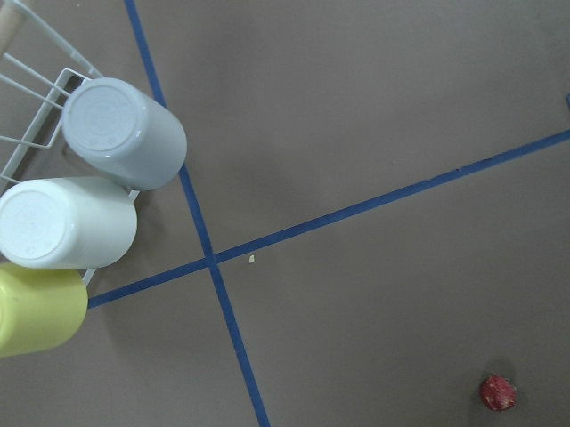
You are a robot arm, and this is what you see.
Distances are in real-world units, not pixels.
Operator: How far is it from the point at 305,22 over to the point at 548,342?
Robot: Close to 40.5 cm.
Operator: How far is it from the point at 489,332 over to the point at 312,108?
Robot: Close to 28.4 cm.
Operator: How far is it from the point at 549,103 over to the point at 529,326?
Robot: Close to 22.8 cm.
